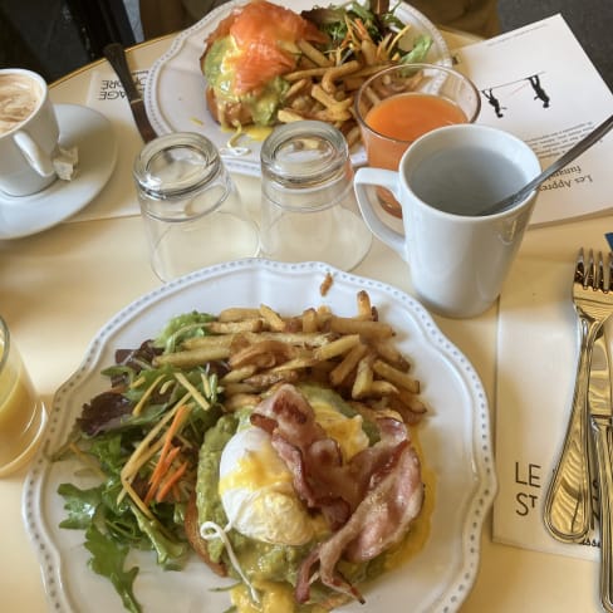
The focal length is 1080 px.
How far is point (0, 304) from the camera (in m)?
0.619
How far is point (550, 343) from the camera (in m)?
0.564
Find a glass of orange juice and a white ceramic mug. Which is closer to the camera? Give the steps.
Glass of orange juice: at (410, 112), depth ~ 63.9 cm
White ceramic mug: at (450, 217), depth ~ 52.4 cm
Compare the depths: 52.4 < 63.9
Answer: white ceramic mug
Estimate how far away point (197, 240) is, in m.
0.630
